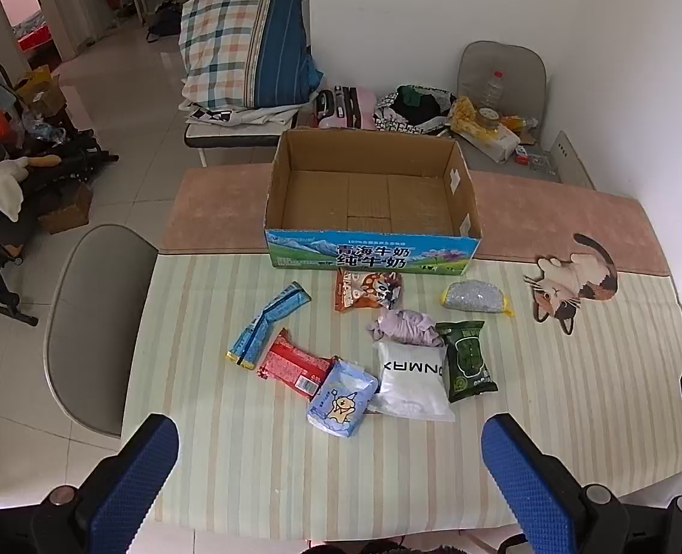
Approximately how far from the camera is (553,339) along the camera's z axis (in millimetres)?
561

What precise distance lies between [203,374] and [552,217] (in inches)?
29.42

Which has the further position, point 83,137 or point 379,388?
point 83,137

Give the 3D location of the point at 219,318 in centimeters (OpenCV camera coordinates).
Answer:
(-19.3, 6.4, 56.4)

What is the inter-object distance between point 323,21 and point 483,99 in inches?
25.67

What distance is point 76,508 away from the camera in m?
0.056

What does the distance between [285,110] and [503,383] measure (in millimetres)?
1141

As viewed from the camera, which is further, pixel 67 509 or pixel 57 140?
pixel 57 140

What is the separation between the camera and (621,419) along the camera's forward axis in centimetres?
48.3

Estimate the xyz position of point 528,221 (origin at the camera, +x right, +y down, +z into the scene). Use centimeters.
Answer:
(38.8, -12.0, 69.1)

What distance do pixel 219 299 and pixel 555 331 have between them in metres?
0.581

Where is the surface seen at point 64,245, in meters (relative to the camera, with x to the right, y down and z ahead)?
(-1.382, -0.189, 1.473)

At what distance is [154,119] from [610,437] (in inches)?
101.29

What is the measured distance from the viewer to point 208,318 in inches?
22.17

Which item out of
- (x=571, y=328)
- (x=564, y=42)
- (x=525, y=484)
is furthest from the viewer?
(x=564, y=42)

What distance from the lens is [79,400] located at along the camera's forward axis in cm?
41.9

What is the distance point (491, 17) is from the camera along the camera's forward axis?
0.997 meters

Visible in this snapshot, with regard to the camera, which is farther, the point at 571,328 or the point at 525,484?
the point at 571,328

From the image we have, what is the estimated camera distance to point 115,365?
50.8 cm

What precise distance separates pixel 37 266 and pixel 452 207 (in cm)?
190.6

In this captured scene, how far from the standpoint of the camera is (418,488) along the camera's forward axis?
0.442m

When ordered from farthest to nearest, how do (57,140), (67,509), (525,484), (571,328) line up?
(57,140), (571,328), (525,484), (67,509)

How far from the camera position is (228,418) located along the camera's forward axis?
1.590 feet
